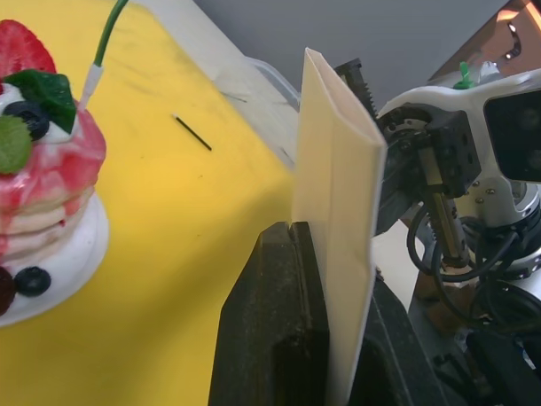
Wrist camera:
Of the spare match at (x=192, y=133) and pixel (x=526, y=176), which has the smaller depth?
Pixel (x=526, y=176) sits closer.
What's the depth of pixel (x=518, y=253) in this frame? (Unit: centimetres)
About 27.3 centimetres.
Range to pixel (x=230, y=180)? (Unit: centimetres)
It's 34.4 centimetres away.
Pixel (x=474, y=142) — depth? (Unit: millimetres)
Its depth is about 166 millimetres.
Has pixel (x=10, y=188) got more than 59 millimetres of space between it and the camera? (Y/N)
Y
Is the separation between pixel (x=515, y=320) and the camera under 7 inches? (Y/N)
N
